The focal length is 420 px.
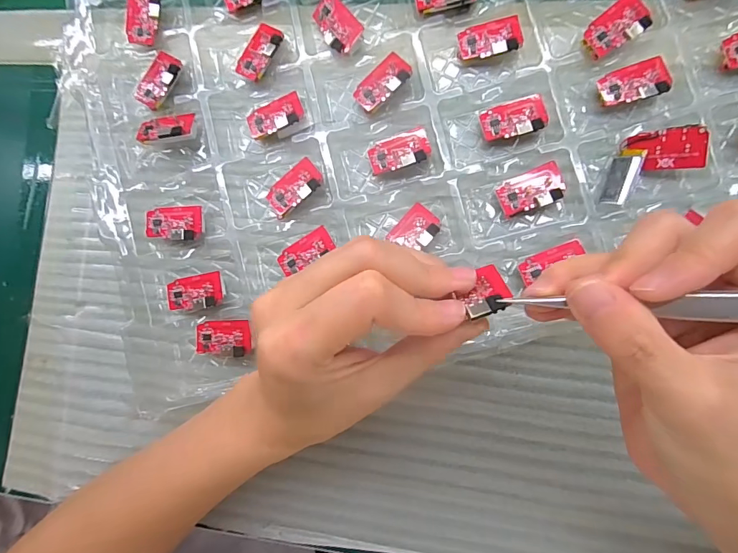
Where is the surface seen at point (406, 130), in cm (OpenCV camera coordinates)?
(2.3, -8.8, 25.3)

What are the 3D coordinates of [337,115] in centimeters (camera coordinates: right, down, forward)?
(-2.0, -10.1, 26.3)

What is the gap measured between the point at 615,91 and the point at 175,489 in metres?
0.309

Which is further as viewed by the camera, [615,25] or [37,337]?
[37,337]

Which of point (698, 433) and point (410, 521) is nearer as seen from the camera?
point (698, 433)

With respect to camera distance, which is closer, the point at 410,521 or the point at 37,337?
the point at 410,521

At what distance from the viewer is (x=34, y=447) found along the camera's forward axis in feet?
0.926

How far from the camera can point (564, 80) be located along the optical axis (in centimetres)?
24.2

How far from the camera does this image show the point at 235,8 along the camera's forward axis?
0.274 metres

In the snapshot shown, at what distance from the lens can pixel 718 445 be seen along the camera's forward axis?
5.03 inches

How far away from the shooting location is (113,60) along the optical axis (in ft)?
0.915

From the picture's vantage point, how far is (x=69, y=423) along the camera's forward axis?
0.277 meters

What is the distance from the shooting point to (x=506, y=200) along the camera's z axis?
0.238m

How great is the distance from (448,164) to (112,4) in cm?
25.6

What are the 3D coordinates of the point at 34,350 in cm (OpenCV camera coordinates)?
(-22.7, 5.0, 28.5)

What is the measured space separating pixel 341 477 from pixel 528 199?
198 millimetres

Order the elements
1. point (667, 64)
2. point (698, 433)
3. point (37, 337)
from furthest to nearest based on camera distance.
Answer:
point (37, 337), point (667, 64), point (698, 433)

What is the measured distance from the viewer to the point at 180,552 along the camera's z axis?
105.9cm

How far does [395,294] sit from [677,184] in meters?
0.196

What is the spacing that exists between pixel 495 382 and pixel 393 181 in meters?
0.134

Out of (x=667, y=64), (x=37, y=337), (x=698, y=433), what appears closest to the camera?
(x=698, y=433)

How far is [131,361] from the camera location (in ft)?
0.838

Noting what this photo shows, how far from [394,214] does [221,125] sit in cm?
12.7
